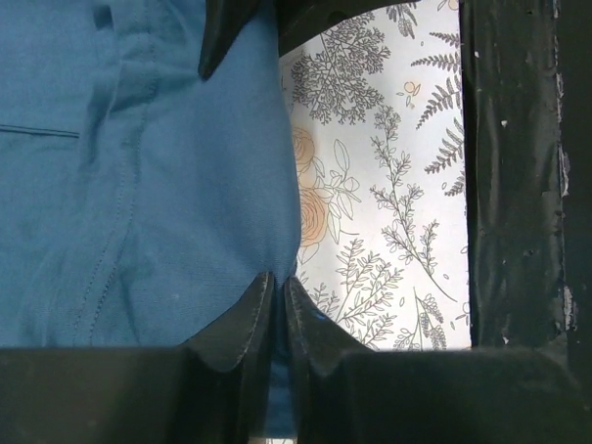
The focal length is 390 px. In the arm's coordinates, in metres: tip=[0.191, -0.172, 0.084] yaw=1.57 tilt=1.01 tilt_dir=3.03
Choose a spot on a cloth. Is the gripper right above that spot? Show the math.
Cloth: at (138, 185)
Going straight down, the gripper lands at: (278, 284)
Offset right in the image ≈ -0.067 m
Offset up in the image ≈ 0.053 m
Image right, in the arm's axes = (cos(yaw), sin(yaw)) = (cos(1.57), sin(1.57)) = (0.001, 1.000)
Image up, in the arm's axes = (-sin(yaw), cos(yaw)) = (-1.000, 0.001)
Move = offset right * image right + offset up * image up = -0.067 * (0.001, 1.000) + 0.053 * (-1.000, 0.001) = (-0.053, -0.067) m
Goal = tip + move = (0.191, -0.172) + (-0.053, -0.067) = (0.138, -0.239) m
Length of the move = sqrt((-0.053)^2 + (-0.067)^2) = 0.085 m
Lined up (within 0.02 m)? 0.085 >= 0.02, so no
